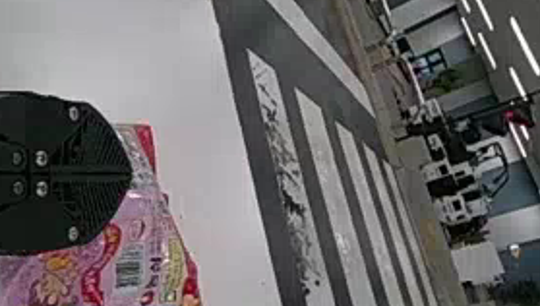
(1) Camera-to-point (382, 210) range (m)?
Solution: 4.72
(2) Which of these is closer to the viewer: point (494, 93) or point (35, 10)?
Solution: point (35, 10)
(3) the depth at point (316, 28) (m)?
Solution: 5.18
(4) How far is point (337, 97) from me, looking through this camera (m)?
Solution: 4.79
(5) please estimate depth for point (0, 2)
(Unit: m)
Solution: 0.31
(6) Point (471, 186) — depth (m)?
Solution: 9.02
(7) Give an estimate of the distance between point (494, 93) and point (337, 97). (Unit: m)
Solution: 10.83
